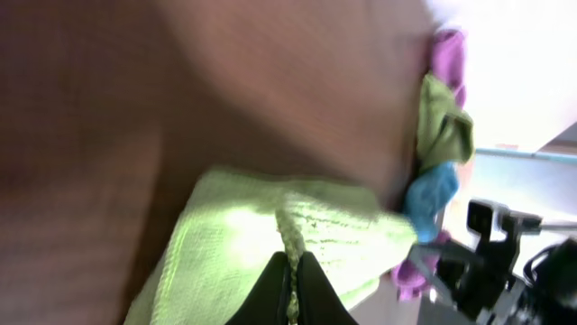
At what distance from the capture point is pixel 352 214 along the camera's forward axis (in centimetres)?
25.1

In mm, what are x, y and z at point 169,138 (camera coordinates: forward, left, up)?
(126, 52, 11)

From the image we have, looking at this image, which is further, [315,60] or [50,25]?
[315,60]

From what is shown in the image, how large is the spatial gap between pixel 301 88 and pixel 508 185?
3469 mm

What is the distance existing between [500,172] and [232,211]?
11.407 ft

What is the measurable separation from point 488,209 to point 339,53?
25.6cm

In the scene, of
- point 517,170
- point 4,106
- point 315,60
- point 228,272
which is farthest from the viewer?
point 517,170

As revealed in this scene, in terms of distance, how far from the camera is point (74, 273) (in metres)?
0.103

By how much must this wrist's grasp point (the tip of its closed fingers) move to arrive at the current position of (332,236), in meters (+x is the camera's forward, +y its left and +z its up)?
(0.140, -0.034, -0.025)

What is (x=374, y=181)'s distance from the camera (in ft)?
1.198

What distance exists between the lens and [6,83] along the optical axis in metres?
0.082

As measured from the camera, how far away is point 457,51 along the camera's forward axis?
0.485 metres

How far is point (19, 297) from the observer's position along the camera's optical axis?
3.60 inches

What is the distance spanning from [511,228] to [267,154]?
0.304m

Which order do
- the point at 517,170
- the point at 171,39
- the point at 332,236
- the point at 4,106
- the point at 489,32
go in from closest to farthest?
the point at 4,106, the point at 171,39, the point at 332,236, the point at 489,32, the point at 517,170

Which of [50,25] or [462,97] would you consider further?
[462,97]

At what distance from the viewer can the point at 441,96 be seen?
19.44 inches

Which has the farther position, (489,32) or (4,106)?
(489,32)

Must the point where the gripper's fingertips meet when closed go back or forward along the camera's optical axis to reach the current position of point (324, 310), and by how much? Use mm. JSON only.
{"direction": "back", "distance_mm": 37}

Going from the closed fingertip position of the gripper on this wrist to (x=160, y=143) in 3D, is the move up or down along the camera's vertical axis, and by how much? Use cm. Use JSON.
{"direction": "up", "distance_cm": 4.2}

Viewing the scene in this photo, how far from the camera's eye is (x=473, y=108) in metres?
1.136

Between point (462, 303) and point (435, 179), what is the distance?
0.877 ft

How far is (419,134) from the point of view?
0.521 metres

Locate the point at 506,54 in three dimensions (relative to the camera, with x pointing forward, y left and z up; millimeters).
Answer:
(633, -471, 237)

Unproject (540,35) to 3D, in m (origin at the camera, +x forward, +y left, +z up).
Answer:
(0.534, -0.460, 0.235)

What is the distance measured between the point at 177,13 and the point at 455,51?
50.2 cm

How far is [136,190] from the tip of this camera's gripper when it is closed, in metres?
0.069
